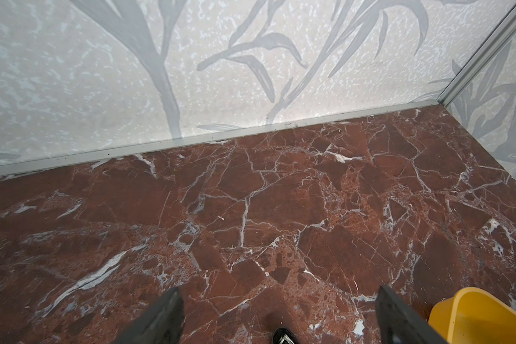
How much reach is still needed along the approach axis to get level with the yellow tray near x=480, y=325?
Approximately 0.145m.
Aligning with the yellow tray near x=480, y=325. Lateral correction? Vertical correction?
Right: 0.311m and down: 0.267m.
